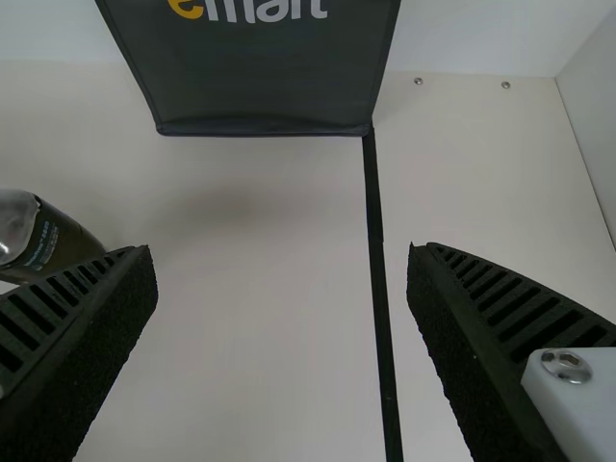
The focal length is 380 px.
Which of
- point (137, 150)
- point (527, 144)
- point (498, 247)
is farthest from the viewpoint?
point (527, 144)

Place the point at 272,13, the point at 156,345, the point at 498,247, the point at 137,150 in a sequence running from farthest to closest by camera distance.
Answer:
the point at 137,150
the point at 498,247
the point at 156,345
the point at 272,13

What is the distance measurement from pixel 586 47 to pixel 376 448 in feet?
2.000

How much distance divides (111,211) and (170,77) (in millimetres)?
181

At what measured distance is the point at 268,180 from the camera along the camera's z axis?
500 mm

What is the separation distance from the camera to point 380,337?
1.386 feet

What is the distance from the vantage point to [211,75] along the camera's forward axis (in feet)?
1.405

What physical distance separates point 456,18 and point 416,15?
0.187 ft

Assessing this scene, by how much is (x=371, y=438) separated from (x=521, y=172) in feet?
1.314

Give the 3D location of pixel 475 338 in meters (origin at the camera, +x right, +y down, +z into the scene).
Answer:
(0.034, 0.022, 0.076)

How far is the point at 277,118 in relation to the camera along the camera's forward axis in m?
0.500

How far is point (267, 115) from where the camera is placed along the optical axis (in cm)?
49.3

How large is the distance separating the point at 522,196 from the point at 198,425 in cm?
48.5

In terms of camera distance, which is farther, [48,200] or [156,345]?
[48,200]

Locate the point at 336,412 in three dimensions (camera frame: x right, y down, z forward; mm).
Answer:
(29, 188, 388)

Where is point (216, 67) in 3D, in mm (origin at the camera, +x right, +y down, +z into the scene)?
(-103, -181, 417)

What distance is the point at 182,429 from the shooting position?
37.5cm

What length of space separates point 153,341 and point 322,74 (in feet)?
1.156

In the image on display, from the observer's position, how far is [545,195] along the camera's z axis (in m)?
0.510

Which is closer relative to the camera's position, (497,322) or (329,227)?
(497,322)

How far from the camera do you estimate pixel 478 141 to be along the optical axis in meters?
0.544

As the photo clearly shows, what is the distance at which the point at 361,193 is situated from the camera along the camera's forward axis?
1.633ft

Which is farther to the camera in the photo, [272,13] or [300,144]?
[300,144]
